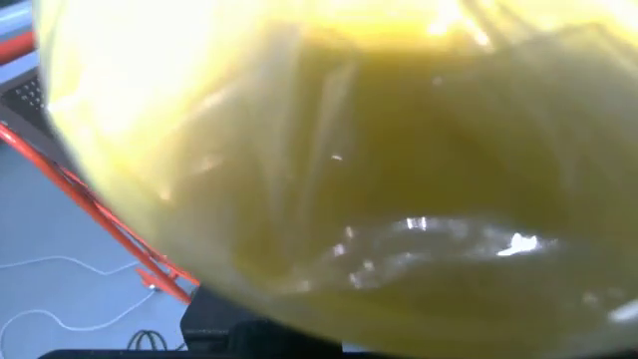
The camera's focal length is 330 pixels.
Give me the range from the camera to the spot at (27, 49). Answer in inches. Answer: 18 inches
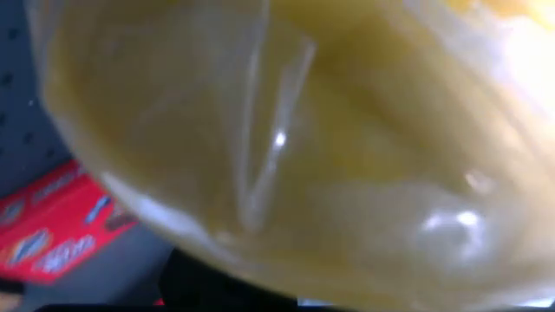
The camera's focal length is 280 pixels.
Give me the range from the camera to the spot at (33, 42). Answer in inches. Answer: 8 inches
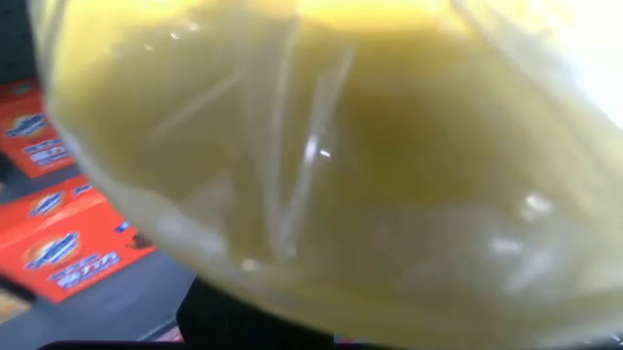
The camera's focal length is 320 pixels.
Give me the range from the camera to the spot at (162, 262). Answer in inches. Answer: 13 inches
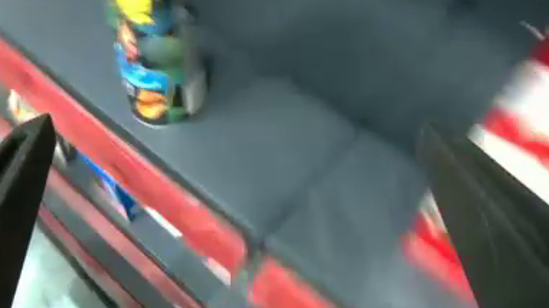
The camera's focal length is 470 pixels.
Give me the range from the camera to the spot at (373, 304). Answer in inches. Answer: 12 inches
